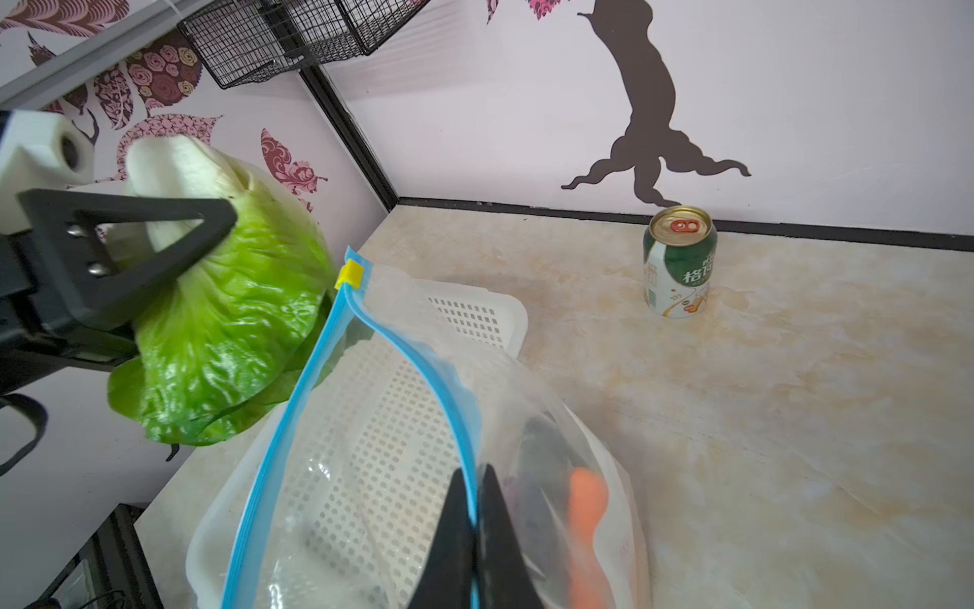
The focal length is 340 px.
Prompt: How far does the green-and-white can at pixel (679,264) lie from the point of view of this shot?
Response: 33.7 centimetres

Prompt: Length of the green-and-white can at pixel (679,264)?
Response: 11.7 centimetres

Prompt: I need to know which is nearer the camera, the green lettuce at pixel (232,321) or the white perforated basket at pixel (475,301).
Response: the green lettuce

